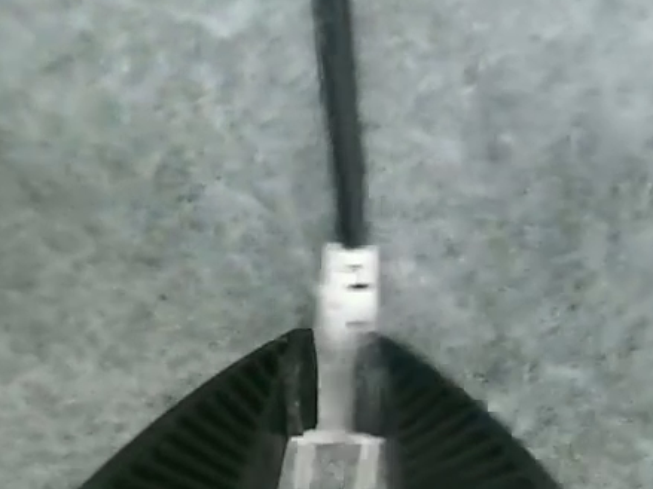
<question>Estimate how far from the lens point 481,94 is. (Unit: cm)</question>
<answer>11.0cm</answer>
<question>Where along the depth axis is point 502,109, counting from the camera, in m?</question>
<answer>0.111m</answer>
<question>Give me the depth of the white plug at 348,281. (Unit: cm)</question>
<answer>12.6cm</answer>
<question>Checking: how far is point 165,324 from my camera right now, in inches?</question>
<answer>5.2in</answer>
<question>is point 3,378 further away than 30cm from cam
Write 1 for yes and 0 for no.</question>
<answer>0</answer>
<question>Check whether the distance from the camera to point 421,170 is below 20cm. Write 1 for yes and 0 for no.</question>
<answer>1</answer>
